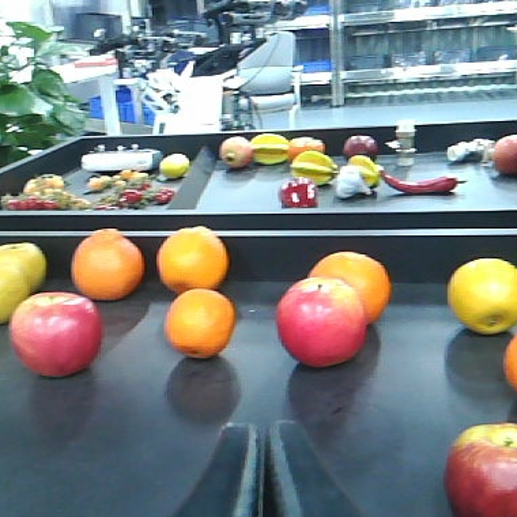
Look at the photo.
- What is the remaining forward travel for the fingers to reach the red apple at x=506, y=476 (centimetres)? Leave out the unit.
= 25.8
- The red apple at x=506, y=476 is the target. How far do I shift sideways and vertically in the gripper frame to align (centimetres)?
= right: 15.7, down: 18.0
